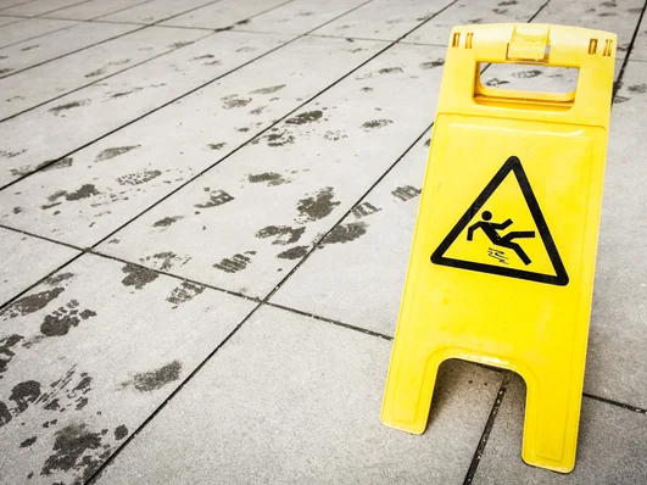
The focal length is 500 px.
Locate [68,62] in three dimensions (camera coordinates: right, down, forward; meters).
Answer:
(-2.25, -1.59, 4.40)

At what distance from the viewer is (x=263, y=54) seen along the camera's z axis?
4140 millimetres

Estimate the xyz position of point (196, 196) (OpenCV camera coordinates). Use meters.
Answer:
(-0.61, -0.22, 2.39)

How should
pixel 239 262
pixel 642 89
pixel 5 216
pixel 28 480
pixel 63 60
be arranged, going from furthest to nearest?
pixel 63 60 > pixel 642 89 > pixel 5 216 > pixel 239 262 > pixel 28 480

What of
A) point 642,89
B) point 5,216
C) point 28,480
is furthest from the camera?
point 642,89

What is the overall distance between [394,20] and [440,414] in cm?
426

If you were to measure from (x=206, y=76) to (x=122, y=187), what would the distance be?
64.2 inches

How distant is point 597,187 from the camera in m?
1.03

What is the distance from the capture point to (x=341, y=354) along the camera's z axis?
1533mm

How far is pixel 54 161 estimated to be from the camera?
285 centimetres

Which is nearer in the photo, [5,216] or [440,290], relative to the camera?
[440,290]

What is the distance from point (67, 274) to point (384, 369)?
52.4 inches

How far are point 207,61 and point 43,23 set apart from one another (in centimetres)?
300

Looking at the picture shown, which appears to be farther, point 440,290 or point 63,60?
point 63,60

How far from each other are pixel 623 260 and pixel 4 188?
2.91m

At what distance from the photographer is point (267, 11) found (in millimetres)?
5399

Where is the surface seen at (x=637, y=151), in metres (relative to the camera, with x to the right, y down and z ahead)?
(1.51, -0.44, 2.37)

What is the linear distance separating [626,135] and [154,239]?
2352 mm

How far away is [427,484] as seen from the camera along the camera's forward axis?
3.89 ft

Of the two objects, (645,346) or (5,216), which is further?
(5,216)

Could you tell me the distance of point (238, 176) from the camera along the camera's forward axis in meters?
2.52

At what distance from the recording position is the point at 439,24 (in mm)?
4396

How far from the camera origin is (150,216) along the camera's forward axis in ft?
7.49
